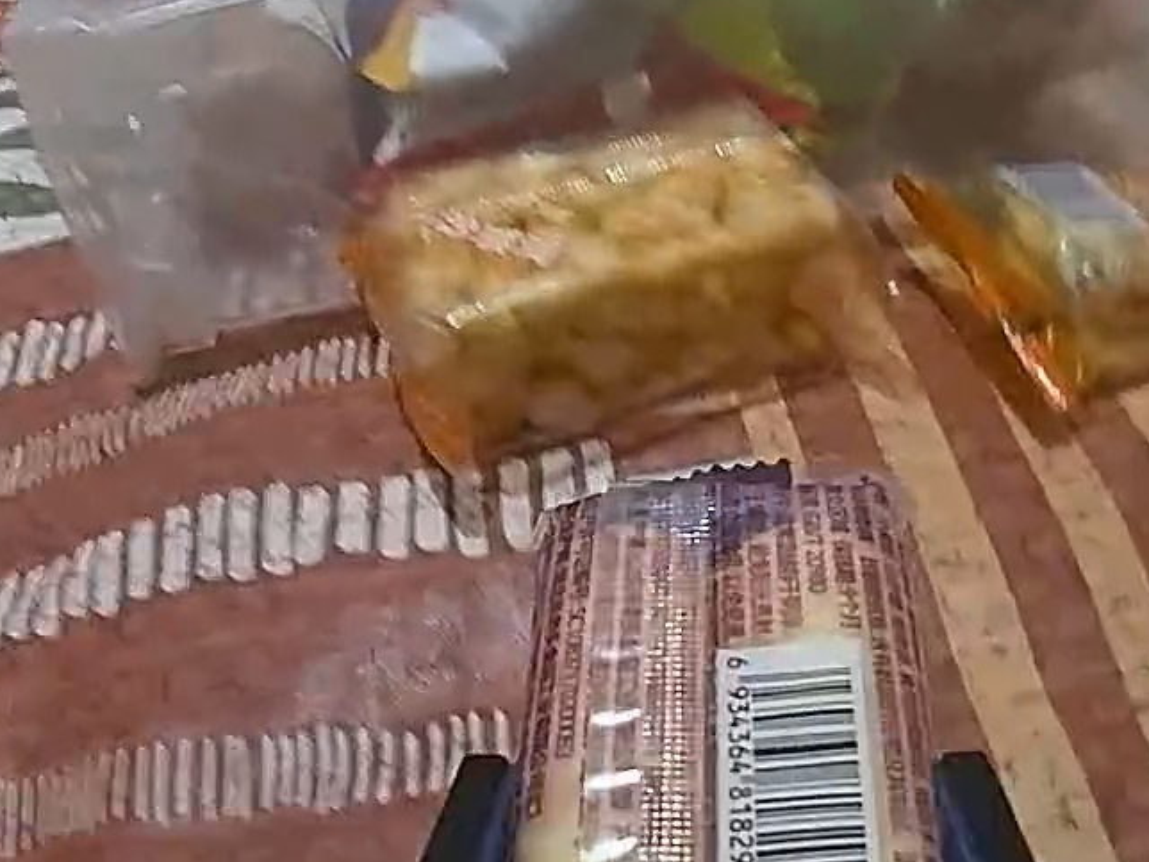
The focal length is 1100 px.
From the camera's view, to catch the orange-wrapped pack located at (1142, 243) before it topples sideways into the yellow rice-cracker pack located at (607, 279), put the support on its left or right side?
Answer: Left
In pixel coordinates, is x of the orange-wrapped pack located at (1142, 243) minus x of the yellow rice-cracker pack located at (607, 279) negative or positive?
Answer: Positive
